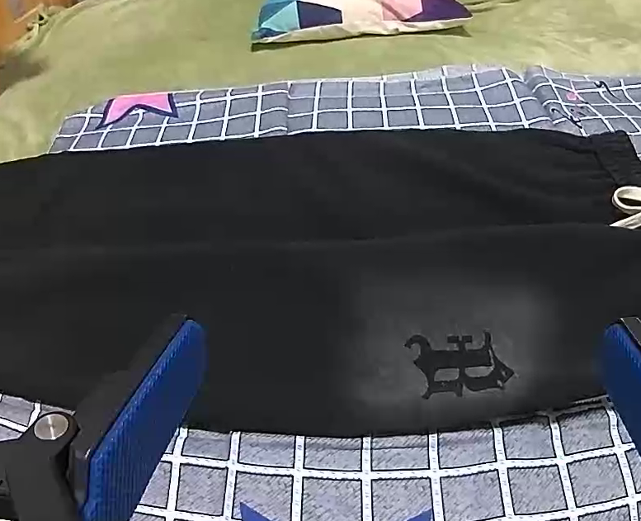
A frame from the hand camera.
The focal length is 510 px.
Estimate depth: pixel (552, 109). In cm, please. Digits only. 57.0
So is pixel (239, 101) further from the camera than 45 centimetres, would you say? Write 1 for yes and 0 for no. 1
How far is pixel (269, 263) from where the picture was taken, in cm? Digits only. 39.9
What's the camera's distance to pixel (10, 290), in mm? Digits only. 404
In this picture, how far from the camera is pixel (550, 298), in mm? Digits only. 352
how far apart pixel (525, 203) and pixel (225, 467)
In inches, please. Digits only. 13.4
